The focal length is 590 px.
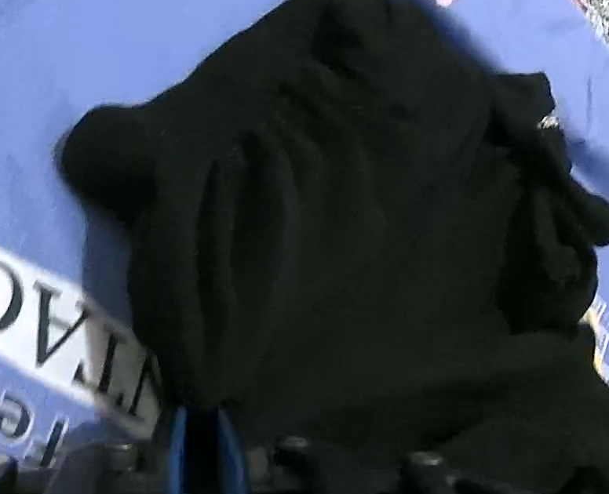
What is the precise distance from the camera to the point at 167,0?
0.301 meters

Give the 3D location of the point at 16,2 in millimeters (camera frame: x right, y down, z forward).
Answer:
(-125, -113, 225)

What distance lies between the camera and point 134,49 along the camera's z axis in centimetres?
26.5

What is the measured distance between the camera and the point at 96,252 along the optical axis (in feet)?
0.679

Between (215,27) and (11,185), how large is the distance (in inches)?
6.90

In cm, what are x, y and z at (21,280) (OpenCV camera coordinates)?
(-9.5, 1.1, 18.1)

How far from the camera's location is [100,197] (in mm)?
211

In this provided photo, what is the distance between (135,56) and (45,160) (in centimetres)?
8.4

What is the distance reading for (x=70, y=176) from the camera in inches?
8.30

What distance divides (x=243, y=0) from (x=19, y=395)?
0.287 m

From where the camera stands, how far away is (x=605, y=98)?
66.8 centimetres

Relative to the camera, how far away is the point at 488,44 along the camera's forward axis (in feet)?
1.813

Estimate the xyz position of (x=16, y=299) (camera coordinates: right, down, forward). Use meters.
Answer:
(-0.095, 0.017, 0.177)

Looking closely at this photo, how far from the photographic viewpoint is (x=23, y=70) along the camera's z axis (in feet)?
0.703

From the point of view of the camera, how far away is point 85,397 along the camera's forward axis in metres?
0.180

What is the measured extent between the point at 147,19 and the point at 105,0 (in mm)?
25
